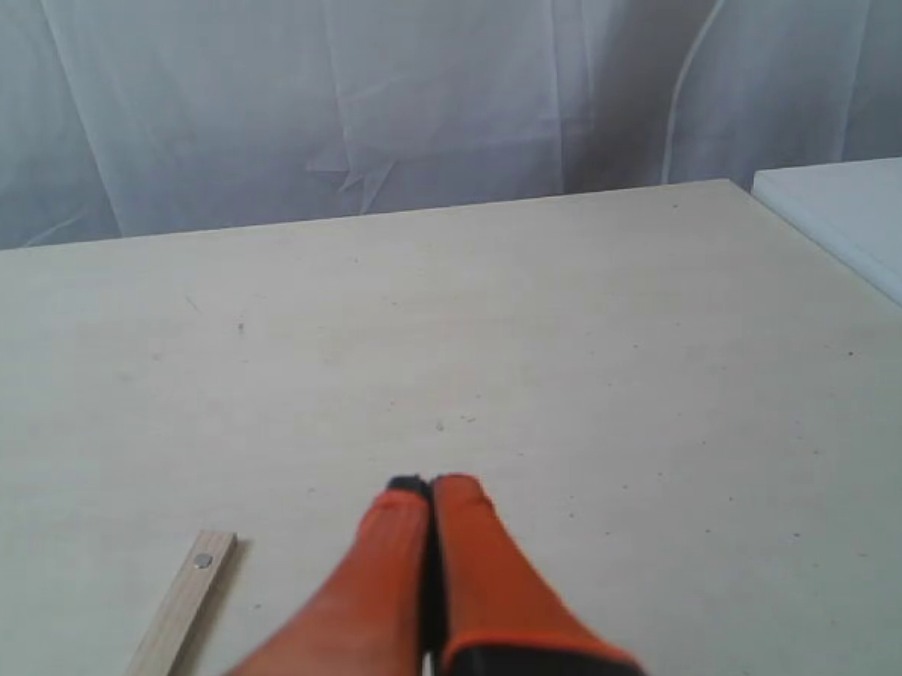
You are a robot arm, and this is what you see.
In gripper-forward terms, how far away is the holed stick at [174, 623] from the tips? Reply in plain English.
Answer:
That'd be 15.2 cm.
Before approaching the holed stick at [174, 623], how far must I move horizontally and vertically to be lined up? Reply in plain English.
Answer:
Approximately 10.7 cm to the left and 15.3 cm down.
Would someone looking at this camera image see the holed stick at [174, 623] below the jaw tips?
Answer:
Yes.
